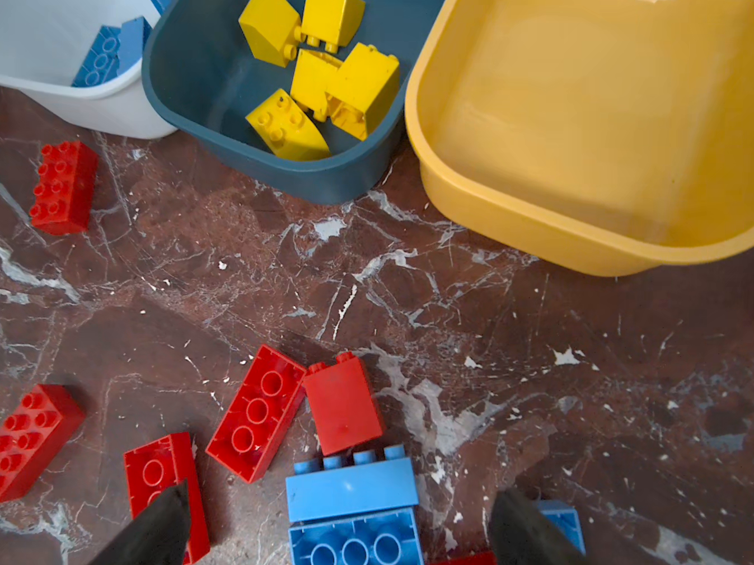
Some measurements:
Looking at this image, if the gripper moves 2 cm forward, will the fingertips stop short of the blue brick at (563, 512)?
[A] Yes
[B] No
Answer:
A
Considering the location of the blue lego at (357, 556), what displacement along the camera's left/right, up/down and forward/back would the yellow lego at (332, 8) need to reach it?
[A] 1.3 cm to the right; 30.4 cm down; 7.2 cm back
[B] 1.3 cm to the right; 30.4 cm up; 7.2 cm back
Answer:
A
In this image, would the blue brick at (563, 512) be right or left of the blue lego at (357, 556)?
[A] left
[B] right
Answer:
B
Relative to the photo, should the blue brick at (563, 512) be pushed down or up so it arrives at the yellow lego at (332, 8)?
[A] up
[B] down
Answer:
A
